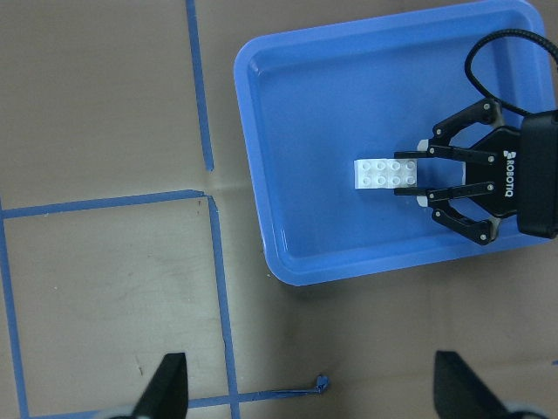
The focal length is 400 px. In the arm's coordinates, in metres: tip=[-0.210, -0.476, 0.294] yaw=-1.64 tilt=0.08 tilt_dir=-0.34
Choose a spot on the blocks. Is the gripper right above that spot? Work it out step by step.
Blocks: pixel (380, 174)
Where the gripper would land: (287, 253)
Gap right in the picture ≈ 0.101 m
Gap up in the picture ≈ 0.087 m
Picture right, in the arm's axes = (cos(yaw), sin(yaw)) = (cos(-1.64), sin(-1.64)) = (-0.069, -0.998)
Picture up, in the arm's axes = (-sin(yaw), cos(yaw)) = (0.998, -0.069)
Move = gap right × picture right + gap up × picture up = 0.101 × (-0.069, -0.998) + 0.087 × (0.998, -0.069) = (0.080, -0.107) m
New position = tip + move = (-0.210, -0.476) + (0.080, -0.107) = (-0.130, -0.583) m
Distance to move = √(0.080² + (-0.107)²) = 0.134 m
Lined up (within 0.02 m)? 0.134 ≥ 0.02, so no
